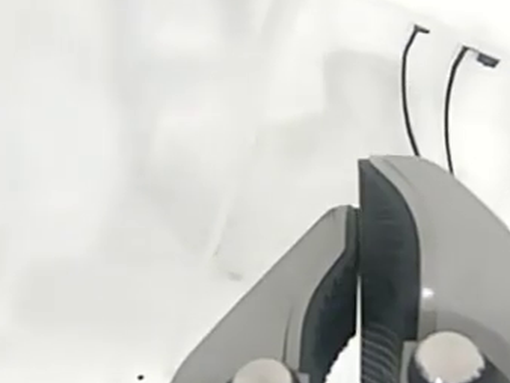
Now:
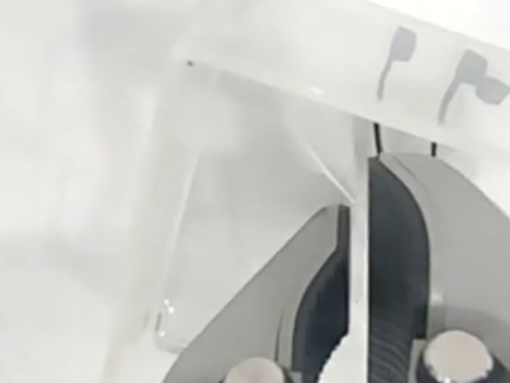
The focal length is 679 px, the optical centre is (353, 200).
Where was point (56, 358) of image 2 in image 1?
[114, 291]
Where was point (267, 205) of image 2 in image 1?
[308, 152]
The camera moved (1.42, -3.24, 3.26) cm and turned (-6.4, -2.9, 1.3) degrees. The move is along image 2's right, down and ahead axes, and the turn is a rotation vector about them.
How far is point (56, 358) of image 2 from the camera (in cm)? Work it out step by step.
Match in image 1: (114, 291)
Lens distortion: small
With the camera's turn undone = (114, 291) rotated by (6.4, 2.9, -1.3) degrees = (155, 219)
Shift in y = 219 - 358 = -139 px
Pixels from centre = 219 - 200 = 19 px
Depth = (focal length * move down - pixels from centre * move ahead) / shift = (679 * (-3.24) - 19 * 3.26) / (-139) = (-2199.96 - 61.94) / (-139) = -2261.9 / (-139) = 16.3 cm
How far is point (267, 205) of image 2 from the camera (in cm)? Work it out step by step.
Match in image 1: (308, 152)
Lens distortion: small
With the camera's turn undone = (308, 152) rotated by (6.4, 2.9, -1.3) degrees = (340, 76)
Shift in y = 76 - 205 = -129 px
Pixels from centre = 76 - 200 = -124 px
Depth = (focal length * move down - pixels from centre * move ahead) / shift = (679 * (-3.24) - (-124) * 3.26) / (-129) = (-2199.96 - (-404.24)) / (-129) = -1795.72 / (-129) = 13.9 cm
